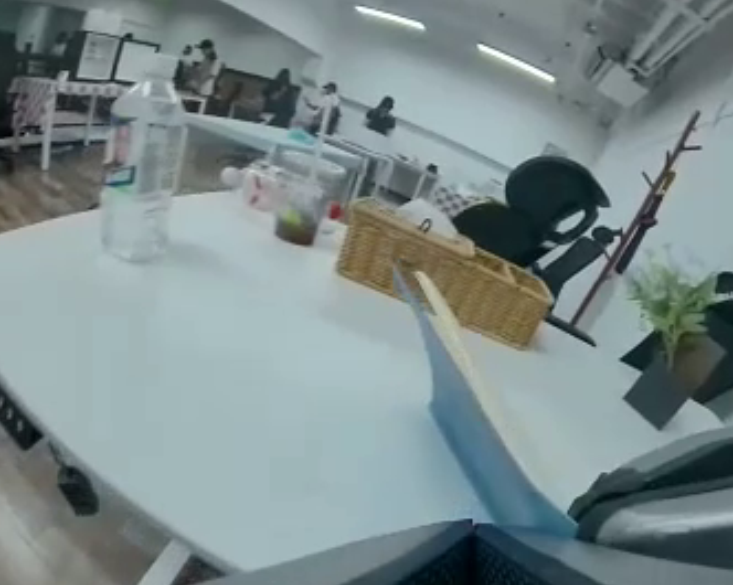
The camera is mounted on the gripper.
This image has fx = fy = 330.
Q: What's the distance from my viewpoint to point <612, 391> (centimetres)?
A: 40.7 cm
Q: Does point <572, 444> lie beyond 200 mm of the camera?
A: yes
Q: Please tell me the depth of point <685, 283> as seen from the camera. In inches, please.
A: 13.0 in
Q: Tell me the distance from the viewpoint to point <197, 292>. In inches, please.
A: 13.0 in
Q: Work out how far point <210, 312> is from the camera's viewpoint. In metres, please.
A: 0.309 m
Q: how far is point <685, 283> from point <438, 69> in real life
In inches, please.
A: 238.0 in
